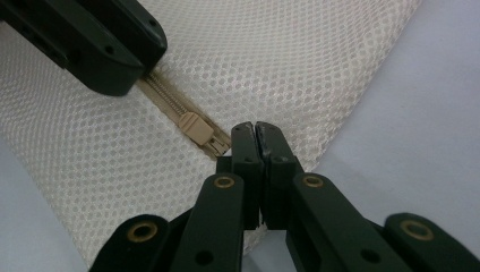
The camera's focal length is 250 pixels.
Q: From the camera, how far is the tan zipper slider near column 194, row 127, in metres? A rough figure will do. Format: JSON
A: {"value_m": 0.10}
